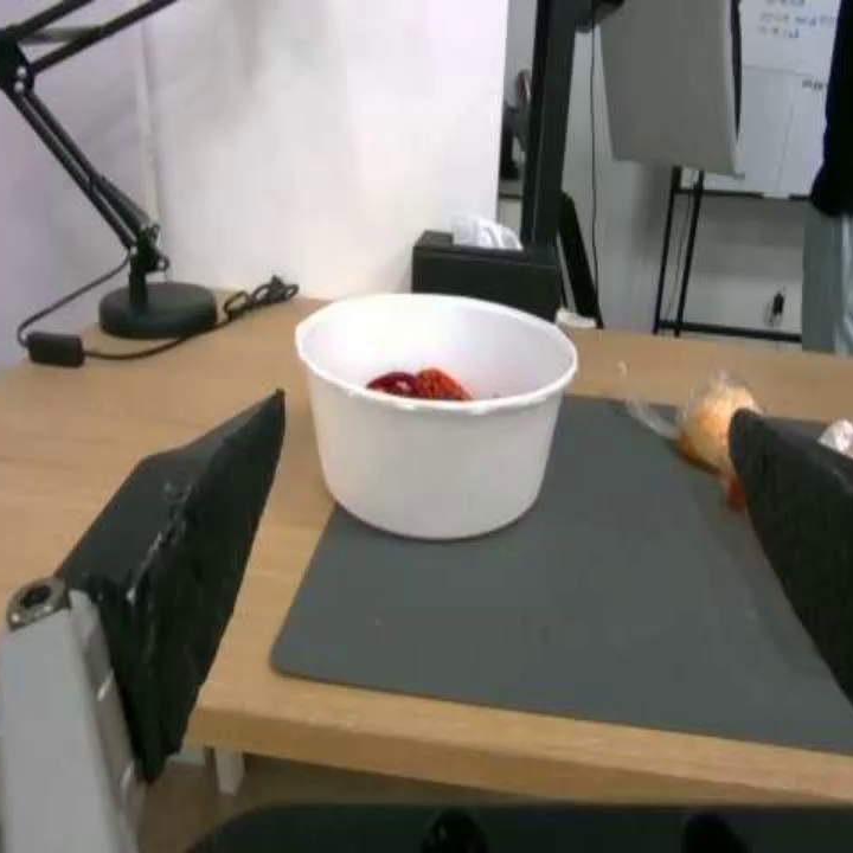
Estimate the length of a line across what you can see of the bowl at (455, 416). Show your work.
Physical span ≈ 18.4 cm
Opposite edges: (313, 416), (558, 416)
Span in the image = 558 − 313 = 245 px
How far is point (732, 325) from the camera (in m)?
2.913
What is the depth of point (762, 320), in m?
2.892
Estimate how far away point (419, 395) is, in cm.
54.7
